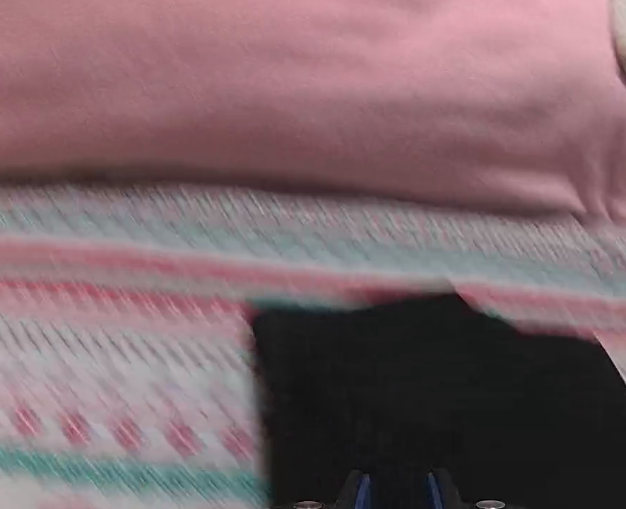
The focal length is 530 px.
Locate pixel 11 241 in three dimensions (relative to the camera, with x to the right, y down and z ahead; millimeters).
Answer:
(-209, -19, 325)

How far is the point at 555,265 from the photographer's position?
408 mm

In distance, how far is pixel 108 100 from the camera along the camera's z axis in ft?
1.17

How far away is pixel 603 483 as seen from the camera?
0.23m

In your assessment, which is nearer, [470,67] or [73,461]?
[73,461]

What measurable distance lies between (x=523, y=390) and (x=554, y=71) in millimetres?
300

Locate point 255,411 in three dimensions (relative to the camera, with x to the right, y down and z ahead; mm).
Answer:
(-30, 77, 258)

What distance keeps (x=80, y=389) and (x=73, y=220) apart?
146mm

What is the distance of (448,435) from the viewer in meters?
0.25

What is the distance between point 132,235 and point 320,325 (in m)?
0.15

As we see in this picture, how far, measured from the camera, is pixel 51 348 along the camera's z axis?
0.872 feet

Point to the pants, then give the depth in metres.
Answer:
[457, 411], 0.258 metres

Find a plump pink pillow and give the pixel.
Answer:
(259, 58)

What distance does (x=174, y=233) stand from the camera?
35.4 centimetres

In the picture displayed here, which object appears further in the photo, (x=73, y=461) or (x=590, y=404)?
(x=590, y=404)

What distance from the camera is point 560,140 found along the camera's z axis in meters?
0.43

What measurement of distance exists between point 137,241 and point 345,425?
19.0 centimetres

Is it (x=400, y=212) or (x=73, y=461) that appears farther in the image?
(x=400, y=212)

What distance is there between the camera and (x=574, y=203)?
460 mm

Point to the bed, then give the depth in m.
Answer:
(12, 404), 0.234 m
